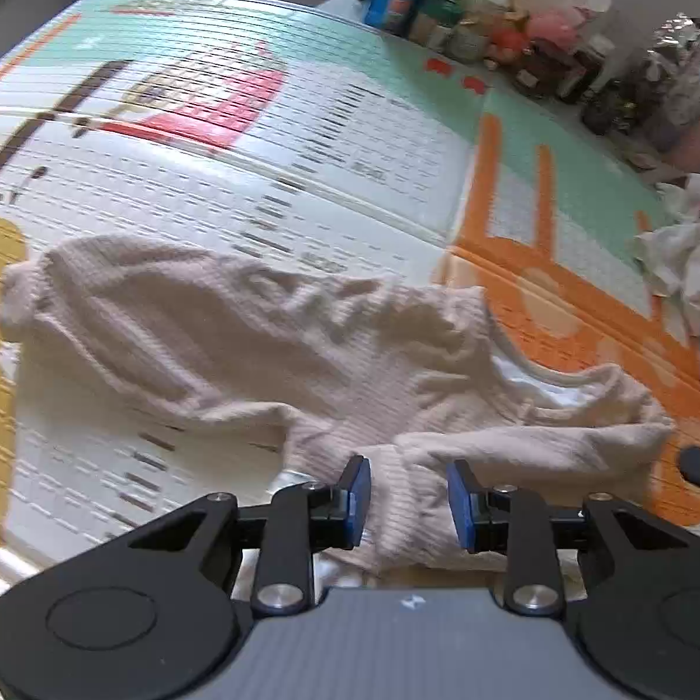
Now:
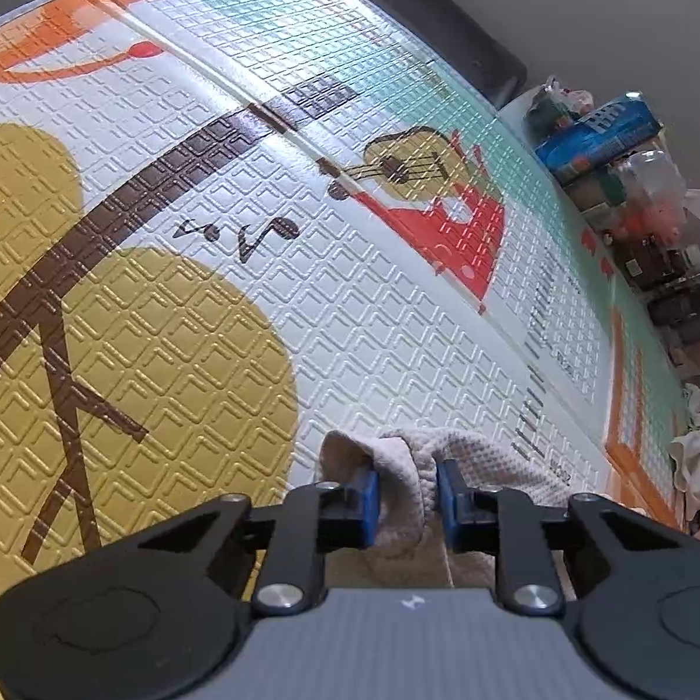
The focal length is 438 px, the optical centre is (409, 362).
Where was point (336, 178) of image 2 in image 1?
[85, 125]
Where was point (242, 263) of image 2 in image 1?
[12, 205]
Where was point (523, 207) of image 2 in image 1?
[322, 63]
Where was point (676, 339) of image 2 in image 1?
[641, 146]
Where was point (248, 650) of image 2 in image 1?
on the gripper
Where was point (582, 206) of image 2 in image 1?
[424, 41]
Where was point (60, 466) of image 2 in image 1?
out of view
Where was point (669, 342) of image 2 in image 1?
[626, 149]
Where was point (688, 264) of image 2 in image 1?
[600, 57]
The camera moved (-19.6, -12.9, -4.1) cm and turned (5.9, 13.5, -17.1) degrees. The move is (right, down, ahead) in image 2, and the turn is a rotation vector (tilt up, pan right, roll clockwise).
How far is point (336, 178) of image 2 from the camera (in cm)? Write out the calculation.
In image 1: (85, 125)
Lens distortion: too large to triangulate
Estimated depth: about 23.6 cm
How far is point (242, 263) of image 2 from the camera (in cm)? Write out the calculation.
In image 1: (12, 205)
Lens distortion: too large to triangulate
Estimated depth: about 18.1 cm
